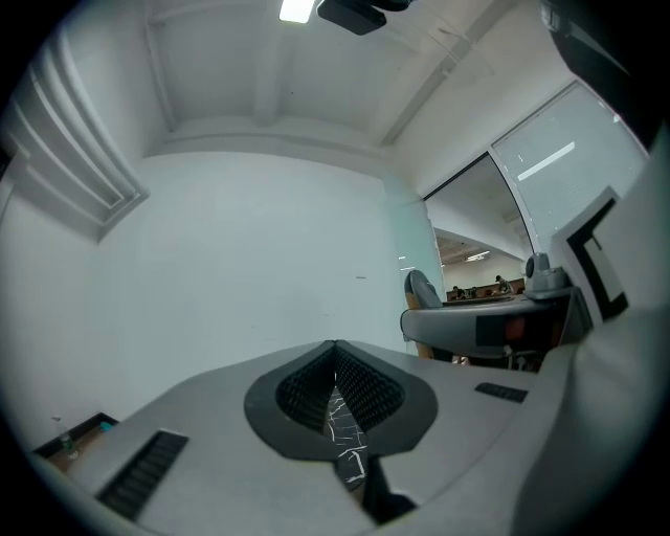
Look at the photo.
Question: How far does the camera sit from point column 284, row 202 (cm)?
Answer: Approx. 113.5 centimeters

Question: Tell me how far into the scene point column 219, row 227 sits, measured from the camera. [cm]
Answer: Approx. 92.8 centimeters

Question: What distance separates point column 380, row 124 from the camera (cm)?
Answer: Approx. 186.2 centimeters

